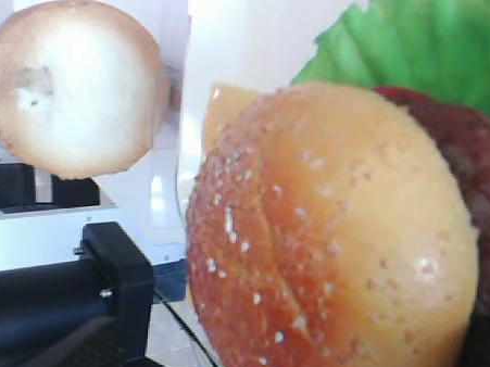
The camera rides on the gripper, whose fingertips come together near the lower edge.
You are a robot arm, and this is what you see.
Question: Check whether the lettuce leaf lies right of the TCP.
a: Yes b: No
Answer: a

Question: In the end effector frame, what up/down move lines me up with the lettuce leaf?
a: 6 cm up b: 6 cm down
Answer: a

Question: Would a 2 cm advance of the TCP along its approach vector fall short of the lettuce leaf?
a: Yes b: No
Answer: a

